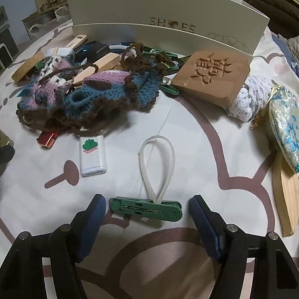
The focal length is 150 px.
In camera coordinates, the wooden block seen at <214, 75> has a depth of 5.6 inches.
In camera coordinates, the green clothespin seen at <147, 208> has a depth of 4.1 inches.
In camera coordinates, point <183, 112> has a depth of 6.3 inches.
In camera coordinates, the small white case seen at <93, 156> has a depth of 5.3 inches.
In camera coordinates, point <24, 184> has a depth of 4.8 inches.
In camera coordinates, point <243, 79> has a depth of 5.2 inches.
